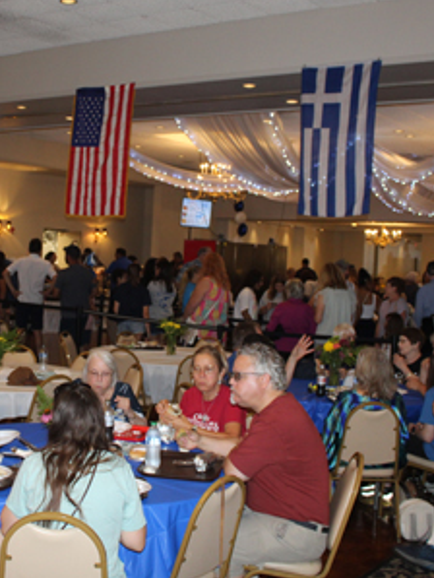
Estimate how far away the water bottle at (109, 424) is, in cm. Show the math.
Edges: (110, 409), (110, 440)
Real span: about 15.9 cm
Span in pixels = 440 - 409 = 31 px
Focal length: about 750 px
Depth = focal length * real span / span in pixels = 750 * 15.9 / 31 = 384.7 cm
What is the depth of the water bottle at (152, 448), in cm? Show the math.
Edges: (154, 423), (151, 473)
Real span: about 22.4 cm
Span in pixels = sqrt((154 - 151)^2 + (473 - 423)^2) = 50 px
Depth = focal length * real span / span in pixels = 750 * 22.4 / 50 = 336.0 cm
